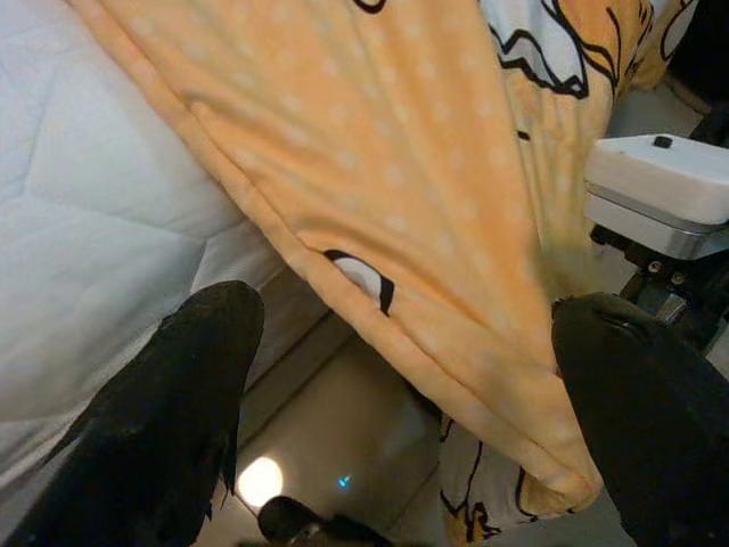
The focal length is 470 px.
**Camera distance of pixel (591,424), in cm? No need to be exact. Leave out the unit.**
8

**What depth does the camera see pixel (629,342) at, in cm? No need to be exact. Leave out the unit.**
7

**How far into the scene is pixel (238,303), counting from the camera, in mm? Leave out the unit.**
90

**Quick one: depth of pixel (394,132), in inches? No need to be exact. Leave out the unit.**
9

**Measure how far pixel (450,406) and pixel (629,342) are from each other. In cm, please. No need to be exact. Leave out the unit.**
12

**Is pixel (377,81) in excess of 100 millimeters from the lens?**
yes

